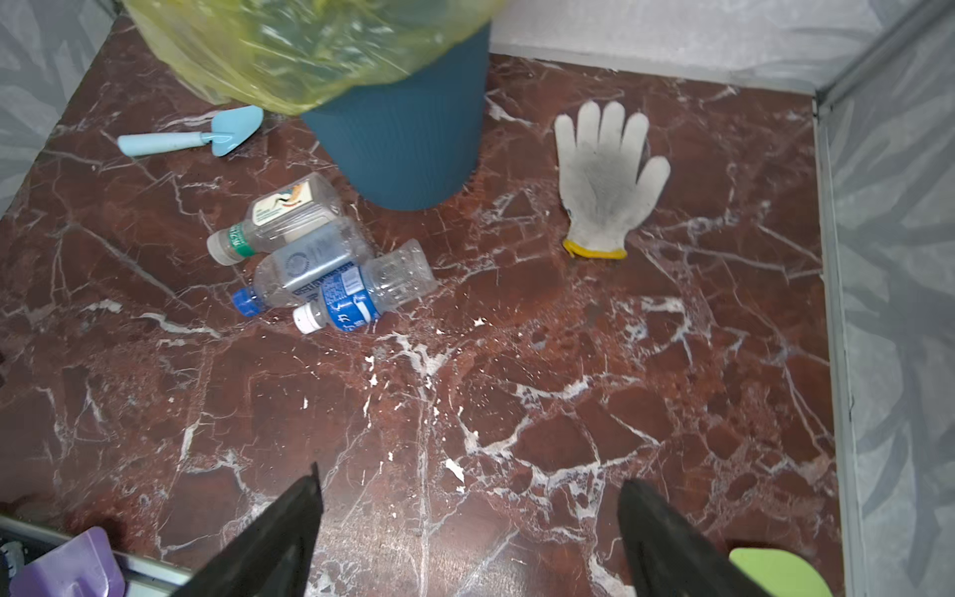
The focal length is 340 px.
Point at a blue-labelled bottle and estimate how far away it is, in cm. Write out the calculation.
Location: (363, 291)
Opposite edges: (295, 323), (427, 262)
Span in pixels = √((427 - 295)² + (323 - 262)²) = 145 px
Physical span ≈ 15.9 cm
Distance = focal length × physical span / span in pixels = 340 × 15.9 / 145 = 37.3 cm
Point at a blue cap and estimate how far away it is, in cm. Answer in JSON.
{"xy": [246, 301], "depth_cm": 38.8}
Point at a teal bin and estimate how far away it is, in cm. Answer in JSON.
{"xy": [399, 133], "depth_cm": 30.8}
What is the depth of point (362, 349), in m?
0.410
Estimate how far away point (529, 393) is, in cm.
38.9
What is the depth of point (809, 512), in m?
0.348
